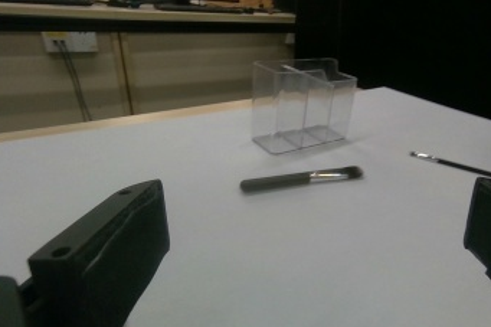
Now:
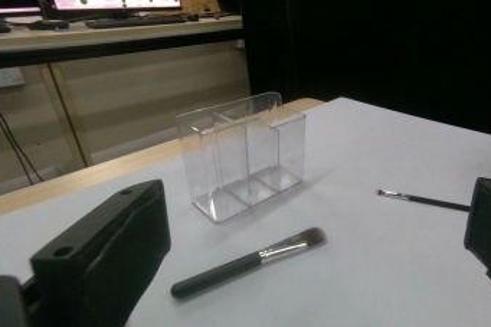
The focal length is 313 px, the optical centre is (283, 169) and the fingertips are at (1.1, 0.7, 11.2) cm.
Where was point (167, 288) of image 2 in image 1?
[237, 182]
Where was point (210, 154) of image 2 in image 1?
[274, 102]
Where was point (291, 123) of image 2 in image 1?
[344, 84]
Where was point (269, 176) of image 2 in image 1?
[318, 131]
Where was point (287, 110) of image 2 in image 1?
[340, 76]
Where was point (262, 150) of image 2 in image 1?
[316, 107]
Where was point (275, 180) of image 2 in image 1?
[322, 134]
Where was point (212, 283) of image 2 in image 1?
[270, 187]
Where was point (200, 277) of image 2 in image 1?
[262, 180]
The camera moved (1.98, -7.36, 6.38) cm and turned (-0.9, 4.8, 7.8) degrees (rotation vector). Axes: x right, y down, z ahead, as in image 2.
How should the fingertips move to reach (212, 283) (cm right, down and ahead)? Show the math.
Match in image 1: (270, 187)
Lens distortion: small
Without the rotation = (270, 187) rotated by (0.9, -4.8, -7.8) degrees = (246, 186)
Shift in y = 186 - 283 = -97 px
Pixels from centre = 186 - 169 = 17 px
Depth = (focal length * move down - pixels from centre * move ahead) / shift = (313 * (-7.36) - 17 * 6.38) / (-97) = (-2303.68 - 108.46) / (-97) = -2412.14 / (-97) = 24.9 cm
Right of the camera = (x - centre x) * depth / focal length = (212 - 283) * 24.9 / 313 = -5.6 cm
Down from the camera = (y - centre y) * depth / focal length = (283 - 169) * 24.9 / 313 = 9.1 cm
From the fingertips = (right, down, depth) - fingertips = (-5.6, 9.1, 24.9) - (1.1, 0.7, 11.2) = (-6.7, 8.4, 13.7) cm
Between the fingers? no
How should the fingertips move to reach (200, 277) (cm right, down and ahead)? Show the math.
Match in image 1: (262, 180)
Lens distortion: small
Without the rotation = (262, 180) rotated by (0.9, -4.8, -7.8) degrees = (237, 180)
Shift in y = 180 - 277 = -97 px
Pixels from centre = 180 - 169 = 11 px
Depth = (focal length * move down - pixels from centre * move ahead) / shift = (313 * (-7.36) - 11 * 6.38) / (-97) = (-2303.68 - 70.18) / (-97) = -2373.86 / (-97) = 24.5 cm
Right of the camera = (x - centre x) * depth / focal length = (200 - 283) * 24.5 / 313 = -6.5 cm
Down from the camera = (y - centre y) * depth / focal length = (277 - 169) * 24.5 / 313 = 8.5 cm
From the fingertips = (right, down, depth) - fingertips = (-6.5, 8.5, 24.5) - (1.1, 0.7, 11.2) = (-7.6, 7.8, 13.3) cm
Between the fingers? no
